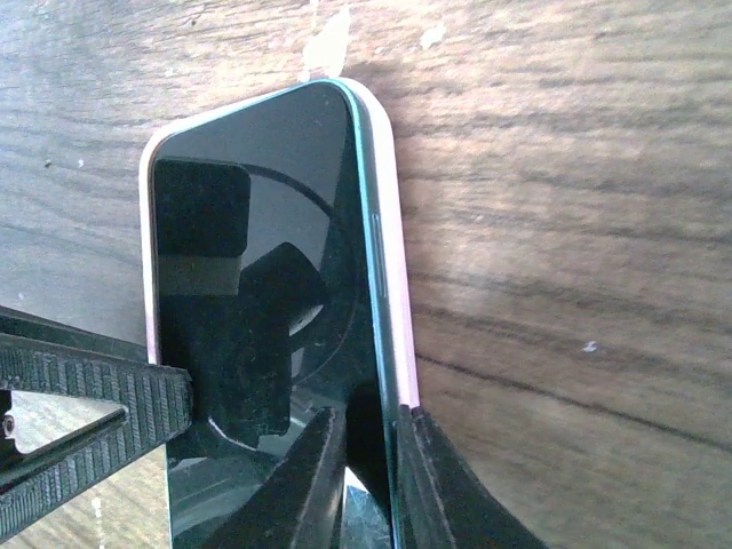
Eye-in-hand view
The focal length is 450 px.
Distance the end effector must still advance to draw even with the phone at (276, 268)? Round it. About 3 centimetres.
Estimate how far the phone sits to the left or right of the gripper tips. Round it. 2 centimetres left.
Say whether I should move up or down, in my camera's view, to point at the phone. Up.
